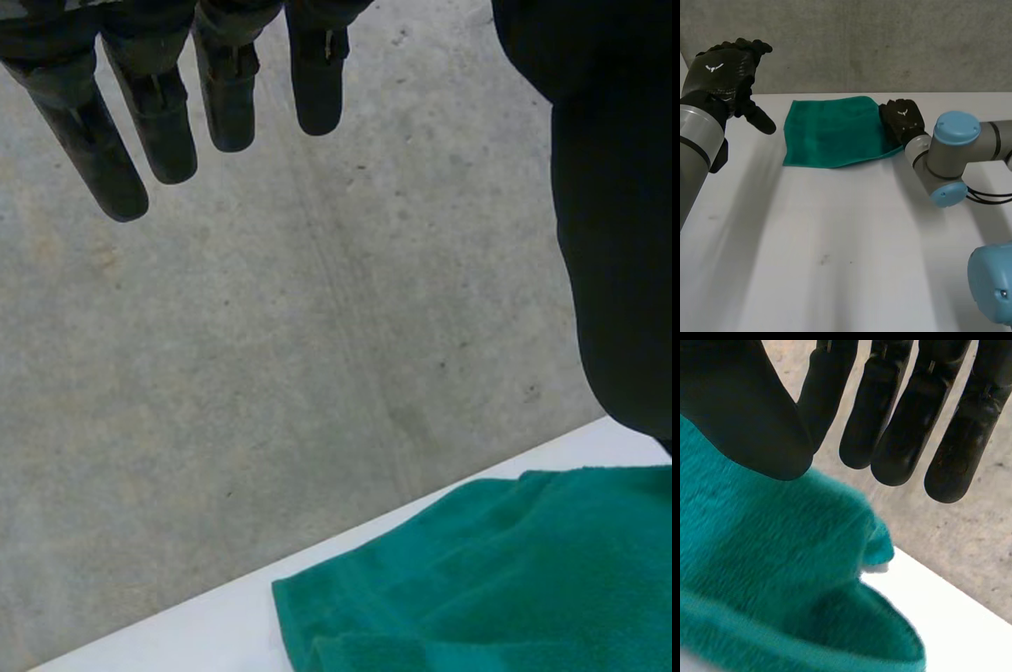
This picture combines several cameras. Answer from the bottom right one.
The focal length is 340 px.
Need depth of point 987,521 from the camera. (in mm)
437 millimetres or so.
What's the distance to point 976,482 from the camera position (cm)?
44.4 centimetres.
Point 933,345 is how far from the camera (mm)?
Looks like 120 millimetres.
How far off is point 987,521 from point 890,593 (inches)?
Looks like 7.3 inches.
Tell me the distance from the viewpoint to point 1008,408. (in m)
Approximately 0.429 metres.
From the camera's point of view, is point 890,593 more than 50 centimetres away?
no
